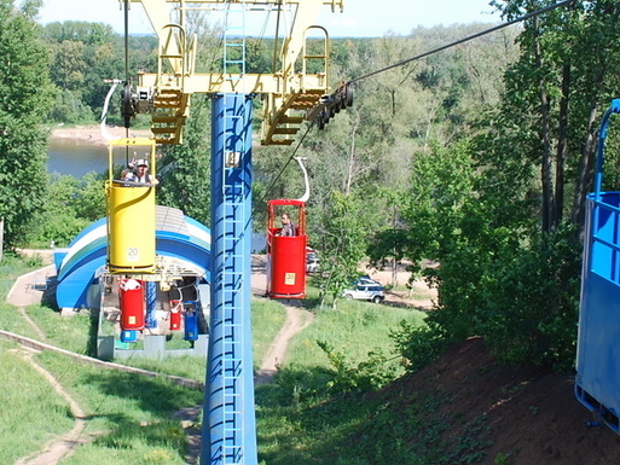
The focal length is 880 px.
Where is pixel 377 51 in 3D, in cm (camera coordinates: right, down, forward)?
(479, -1325, 6466)

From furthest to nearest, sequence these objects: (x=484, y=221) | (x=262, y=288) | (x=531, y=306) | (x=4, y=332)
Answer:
1. (x=262, y=288)
2. (x=4, y=332)
3. (x=484, y=221)
4. (x=531, y=306)

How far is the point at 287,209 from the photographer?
55.6 ft

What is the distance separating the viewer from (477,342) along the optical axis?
18381 millimetres

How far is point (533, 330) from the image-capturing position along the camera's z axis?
15.1 metres

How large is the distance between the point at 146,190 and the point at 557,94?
10233mm

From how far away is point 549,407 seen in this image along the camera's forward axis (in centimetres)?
1405

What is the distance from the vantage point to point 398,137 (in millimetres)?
49555

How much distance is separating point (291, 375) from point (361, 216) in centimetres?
1162

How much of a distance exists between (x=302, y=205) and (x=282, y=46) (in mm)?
6725

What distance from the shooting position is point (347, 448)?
1683 centimetres

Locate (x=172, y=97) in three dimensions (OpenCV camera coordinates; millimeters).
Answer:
(-1561, -1534, 9743)

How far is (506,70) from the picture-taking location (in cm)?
2099

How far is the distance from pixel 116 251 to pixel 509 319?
723cm

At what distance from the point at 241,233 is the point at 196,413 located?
39.0 ft

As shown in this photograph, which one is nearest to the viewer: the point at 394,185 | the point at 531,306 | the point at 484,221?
the point at 531,306

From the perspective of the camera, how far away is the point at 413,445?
1564 cm

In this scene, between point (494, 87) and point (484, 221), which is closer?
point (484, 221)

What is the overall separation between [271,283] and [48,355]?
391 inches

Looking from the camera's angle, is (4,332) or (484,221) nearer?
(484,221)

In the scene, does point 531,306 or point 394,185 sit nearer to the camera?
point 531,306

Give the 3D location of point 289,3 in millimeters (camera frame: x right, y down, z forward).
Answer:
(-231, -2493, 9451)

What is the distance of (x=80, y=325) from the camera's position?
2775cm
